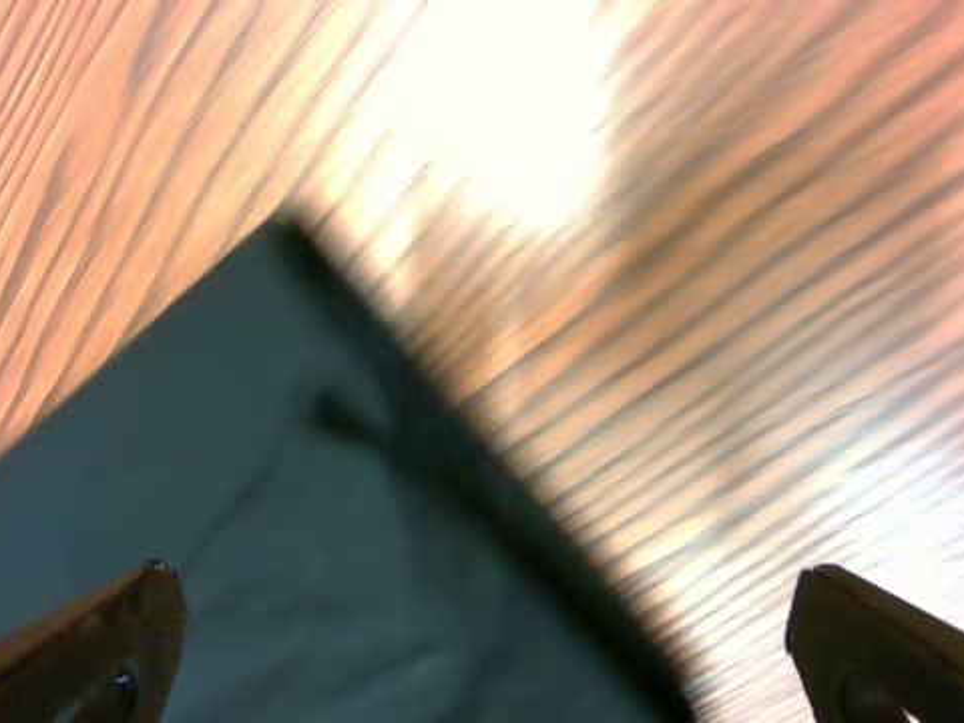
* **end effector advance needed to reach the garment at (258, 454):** 89 mm
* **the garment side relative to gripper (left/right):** left
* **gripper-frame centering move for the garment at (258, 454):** 67 mm to the left and 34 mm down
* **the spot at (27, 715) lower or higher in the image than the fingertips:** lower
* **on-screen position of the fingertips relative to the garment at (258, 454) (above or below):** below
